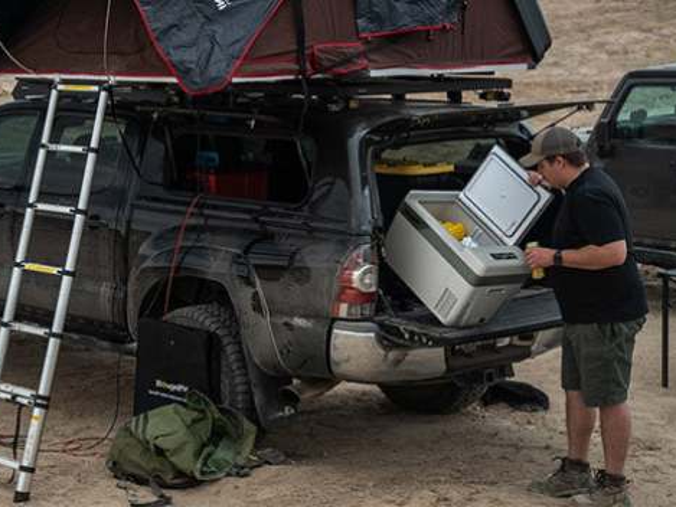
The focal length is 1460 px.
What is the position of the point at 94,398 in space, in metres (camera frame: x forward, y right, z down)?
(8.68, -1.44, 0.86)

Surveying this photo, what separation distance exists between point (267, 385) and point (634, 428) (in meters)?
2.25

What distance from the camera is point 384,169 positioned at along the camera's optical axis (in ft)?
24.1

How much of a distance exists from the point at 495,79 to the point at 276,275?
2.02 meters

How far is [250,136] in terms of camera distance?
7.37 meters

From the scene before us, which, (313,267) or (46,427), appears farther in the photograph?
(46,427)

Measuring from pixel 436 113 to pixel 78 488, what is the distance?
247cm

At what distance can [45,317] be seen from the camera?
8.22 meters

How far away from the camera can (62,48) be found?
786cm

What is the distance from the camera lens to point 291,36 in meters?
6.96

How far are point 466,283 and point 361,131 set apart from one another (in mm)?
871

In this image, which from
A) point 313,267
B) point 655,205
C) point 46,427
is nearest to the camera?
point 313,267

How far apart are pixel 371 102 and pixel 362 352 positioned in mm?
1486

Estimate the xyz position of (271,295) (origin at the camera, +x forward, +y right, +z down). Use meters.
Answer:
(6.92, -0.31, 0.20)

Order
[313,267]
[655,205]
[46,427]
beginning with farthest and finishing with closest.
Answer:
[655,205] > [46,427] > [313,267]

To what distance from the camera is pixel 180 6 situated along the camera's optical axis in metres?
6.96

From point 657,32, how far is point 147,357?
18.5m

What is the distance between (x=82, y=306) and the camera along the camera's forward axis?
312 inches

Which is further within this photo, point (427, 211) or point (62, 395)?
point (62, 395)

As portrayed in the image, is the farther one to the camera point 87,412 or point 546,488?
point 87,412

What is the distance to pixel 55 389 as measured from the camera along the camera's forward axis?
29.1 feet

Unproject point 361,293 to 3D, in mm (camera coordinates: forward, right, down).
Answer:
(6679, 105, 181)

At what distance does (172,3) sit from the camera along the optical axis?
6980 millimetres
